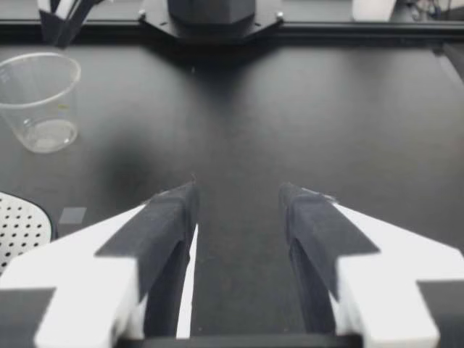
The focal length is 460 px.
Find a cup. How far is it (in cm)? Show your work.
Pixel: (38, 81)
Edge pixels: (40, 53), (40, 152)
Span in pixels = 152 − 53 = 99 px
Real span ≈ 10.0 cm
Depth = focal length × real span / span in pixels = 460 × 10.0 / 99 = 46.5 cm
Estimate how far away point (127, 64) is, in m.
0.587
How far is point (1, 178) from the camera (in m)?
0.439
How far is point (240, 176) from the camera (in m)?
0.445
